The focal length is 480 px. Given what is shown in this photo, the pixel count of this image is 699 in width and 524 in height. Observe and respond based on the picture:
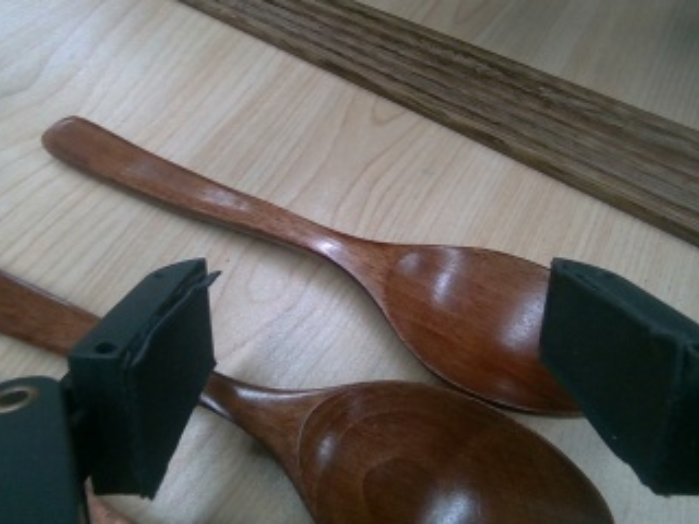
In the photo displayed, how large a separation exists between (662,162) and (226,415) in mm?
159

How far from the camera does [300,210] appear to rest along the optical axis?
0.149m

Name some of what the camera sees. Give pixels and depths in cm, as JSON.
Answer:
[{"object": "table", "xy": [324, 121], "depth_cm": 16.8}]

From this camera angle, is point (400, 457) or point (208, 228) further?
point (208, 228)

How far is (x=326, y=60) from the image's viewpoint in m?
0.178

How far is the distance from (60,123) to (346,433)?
0.447 ft

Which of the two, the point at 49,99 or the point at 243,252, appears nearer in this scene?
the point at 243,252

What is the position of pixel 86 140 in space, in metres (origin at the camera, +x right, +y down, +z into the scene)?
(-0.085, -0.039, 0.148)

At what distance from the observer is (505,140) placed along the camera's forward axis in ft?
0.537

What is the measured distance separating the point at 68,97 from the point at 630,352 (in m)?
0.186

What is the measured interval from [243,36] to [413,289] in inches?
5.04

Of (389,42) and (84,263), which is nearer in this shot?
(84,263)

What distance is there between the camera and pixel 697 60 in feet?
0.636

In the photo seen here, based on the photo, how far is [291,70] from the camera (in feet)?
0.587

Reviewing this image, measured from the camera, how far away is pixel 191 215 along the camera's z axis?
14.3 cm

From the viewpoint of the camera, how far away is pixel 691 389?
63 millimetres

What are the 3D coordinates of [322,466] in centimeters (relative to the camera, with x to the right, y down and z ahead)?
(-0.6, 4.4, 10.2)

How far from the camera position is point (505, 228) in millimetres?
152
